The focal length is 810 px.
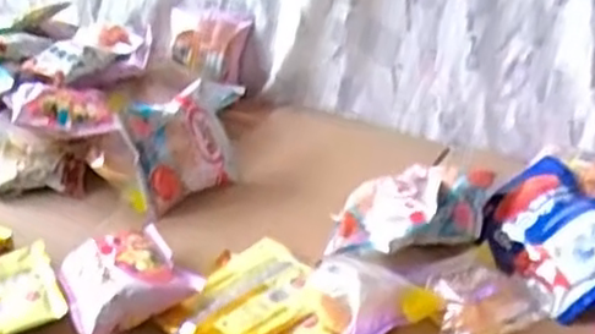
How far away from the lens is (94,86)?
36.93 inches

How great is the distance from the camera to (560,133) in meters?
0.905

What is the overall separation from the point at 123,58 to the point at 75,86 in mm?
68

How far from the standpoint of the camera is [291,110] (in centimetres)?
104.6

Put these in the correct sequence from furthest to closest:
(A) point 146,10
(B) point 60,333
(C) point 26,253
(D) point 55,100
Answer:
(A) point 146,10
(D) point 55,100
(C) point 26,253
(B) point 60,333

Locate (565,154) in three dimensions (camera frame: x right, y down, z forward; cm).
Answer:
(28.1, -1.2, 89.7)

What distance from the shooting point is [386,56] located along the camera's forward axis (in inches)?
37.83

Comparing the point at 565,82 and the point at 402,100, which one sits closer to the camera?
the point at 565,82

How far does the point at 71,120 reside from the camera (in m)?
0.837

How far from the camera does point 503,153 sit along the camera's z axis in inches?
37.25

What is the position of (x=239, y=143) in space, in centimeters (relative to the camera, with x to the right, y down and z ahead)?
(-7.1, -2.8, 98.1)

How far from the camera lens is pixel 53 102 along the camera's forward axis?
839 millimetres

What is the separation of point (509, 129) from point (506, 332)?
30.0cm

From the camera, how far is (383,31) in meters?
0.946

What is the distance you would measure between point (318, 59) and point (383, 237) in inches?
12.74

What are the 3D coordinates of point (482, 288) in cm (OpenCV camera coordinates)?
(16.2, 10.7, 72.9)

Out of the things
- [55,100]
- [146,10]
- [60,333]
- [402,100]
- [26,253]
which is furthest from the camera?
[146,10]

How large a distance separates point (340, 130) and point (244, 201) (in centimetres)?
19.0

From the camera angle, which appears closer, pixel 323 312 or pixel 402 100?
pixel 323 312

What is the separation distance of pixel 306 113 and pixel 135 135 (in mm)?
286

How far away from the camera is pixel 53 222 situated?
2.795 ft

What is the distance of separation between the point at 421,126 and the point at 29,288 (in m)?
0.493
